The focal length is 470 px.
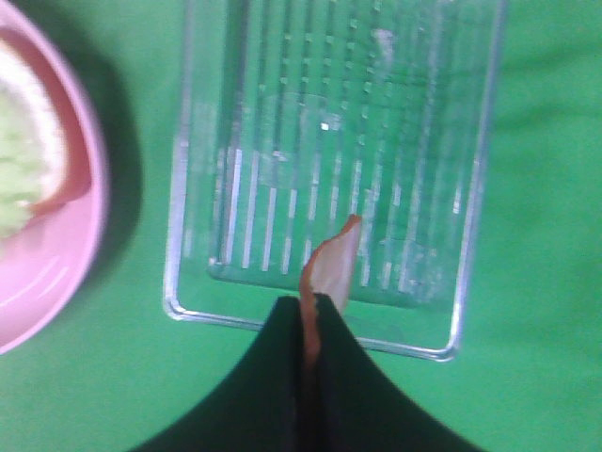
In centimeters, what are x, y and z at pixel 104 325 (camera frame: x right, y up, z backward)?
(-11.0, -6.5, -26.6)

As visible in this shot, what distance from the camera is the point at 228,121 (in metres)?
0.249

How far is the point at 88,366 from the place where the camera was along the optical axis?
269 millimetres

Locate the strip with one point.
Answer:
[331,265]

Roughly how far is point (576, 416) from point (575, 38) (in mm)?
203

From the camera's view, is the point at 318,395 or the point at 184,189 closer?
the point at 318,395

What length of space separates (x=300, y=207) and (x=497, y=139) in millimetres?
108

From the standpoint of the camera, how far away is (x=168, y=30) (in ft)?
0.804

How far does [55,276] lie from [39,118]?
0.270ft

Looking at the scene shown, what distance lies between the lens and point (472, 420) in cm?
26.5

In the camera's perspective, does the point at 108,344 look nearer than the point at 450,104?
No

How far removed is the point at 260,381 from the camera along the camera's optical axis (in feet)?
0.257

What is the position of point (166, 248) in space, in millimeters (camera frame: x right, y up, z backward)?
(-74, -21, -259)

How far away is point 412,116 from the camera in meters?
0.246

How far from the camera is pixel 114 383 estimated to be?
27.0 cm

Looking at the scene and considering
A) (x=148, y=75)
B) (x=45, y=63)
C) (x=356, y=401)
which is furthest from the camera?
(x=148, y=75)

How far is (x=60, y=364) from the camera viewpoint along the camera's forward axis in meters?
0.270

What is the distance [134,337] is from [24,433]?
89 mm
